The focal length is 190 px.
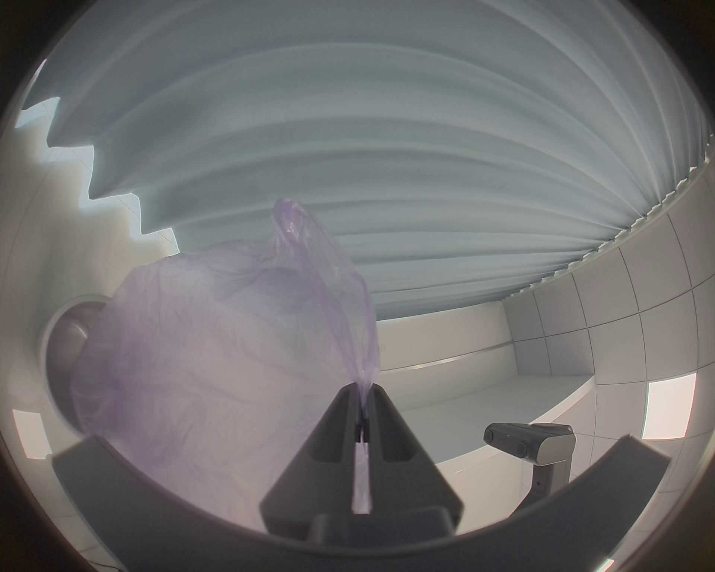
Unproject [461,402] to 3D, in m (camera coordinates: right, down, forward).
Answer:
(1.037, 1.153, 1.603)

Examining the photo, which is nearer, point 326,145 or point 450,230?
point 326,145

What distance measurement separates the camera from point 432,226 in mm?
614

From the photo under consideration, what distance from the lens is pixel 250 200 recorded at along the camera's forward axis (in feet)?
1.245

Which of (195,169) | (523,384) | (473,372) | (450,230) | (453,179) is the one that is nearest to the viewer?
(195,169)

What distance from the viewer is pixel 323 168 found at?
38.1 centimetres

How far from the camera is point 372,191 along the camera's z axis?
0.416 metres

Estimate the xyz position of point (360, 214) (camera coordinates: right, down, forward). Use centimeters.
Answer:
(0.9, -21.7, 56.0)

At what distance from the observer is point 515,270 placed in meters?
1.119

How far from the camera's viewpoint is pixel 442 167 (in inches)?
15.96

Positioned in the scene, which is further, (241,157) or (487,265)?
(487,265)

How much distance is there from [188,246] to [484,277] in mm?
1606

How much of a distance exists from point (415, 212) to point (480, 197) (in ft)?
0.658

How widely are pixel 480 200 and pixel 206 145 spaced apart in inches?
26.56

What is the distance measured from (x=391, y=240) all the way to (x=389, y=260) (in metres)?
0.169

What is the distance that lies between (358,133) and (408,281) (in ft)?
2.786

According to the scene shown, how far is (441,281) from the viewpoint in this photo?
113.8 centimetres

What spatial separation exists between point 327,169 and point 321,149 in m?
0.047

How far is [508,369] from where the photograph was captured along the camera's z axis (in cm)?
180.7

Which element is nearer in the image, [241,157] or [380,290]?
[241,157]

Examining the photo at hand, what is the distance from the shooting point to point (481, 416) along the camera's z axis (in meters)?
1.164

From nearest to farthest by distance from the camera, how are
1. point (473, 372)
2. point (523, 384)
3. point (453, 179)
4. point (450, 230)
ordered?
point (453, 179) → point (450, 230) → point (523, 384) → point (473, 372)

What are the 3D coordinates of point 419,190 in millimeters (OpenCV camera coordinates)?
(152, -234, 428)
